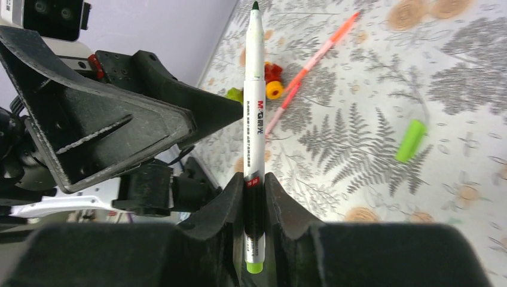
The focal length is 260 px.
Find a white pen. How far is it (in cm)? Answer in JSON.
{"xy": [254, 101], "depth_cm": 11.5}
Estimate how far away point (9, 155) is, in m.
0.212
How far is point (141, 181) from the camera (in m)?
0.388
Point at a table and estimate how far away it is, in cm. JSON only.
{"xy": [472, 72], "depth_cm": 22.8}
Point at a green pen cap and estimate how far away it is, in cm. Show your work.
Position in the image: (411, 140)
Opposite edges: (400, 162), (421, 121)
Size in the image = sqrt((421 - 400)**2 + (162 - 121)**2) = 46 px
Actual size ~ 4.3 cm
Distance from the camera = focal length * actual size / size in the image = 260 * 4.3 / 46 = 24.3 cm
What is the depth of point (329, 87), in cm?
33.7
